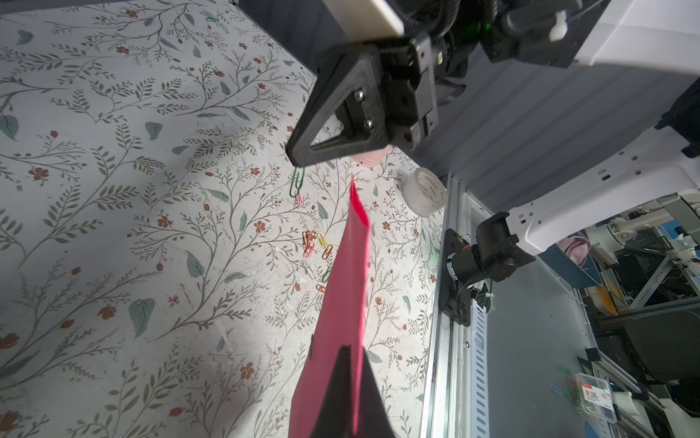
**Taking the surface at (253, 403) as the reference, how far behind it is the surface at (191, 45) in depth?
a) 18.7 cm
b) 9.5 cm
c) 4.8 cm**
a

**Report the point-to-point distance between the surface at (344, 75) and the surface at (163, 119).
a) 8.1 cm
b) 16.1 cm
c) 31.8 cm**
c

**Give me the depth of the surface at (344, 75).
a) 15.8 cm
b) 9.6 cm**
a

